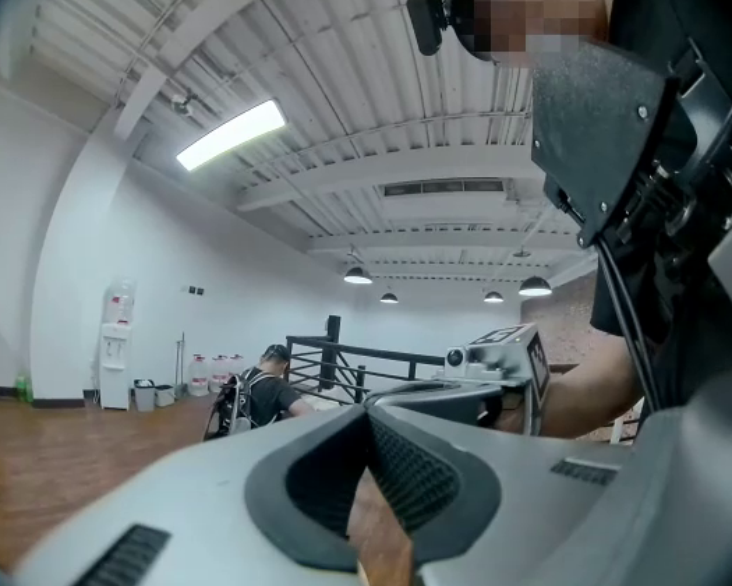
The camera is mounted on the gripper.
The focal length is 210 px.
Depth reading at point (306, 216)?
5.2 meters

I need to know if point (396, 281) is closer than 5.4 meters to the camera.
no

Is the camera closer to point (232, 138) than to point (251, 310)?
yes

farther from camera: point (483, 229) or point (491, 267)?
point (491, 267)

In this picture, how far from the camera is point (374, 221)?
5.1 meters

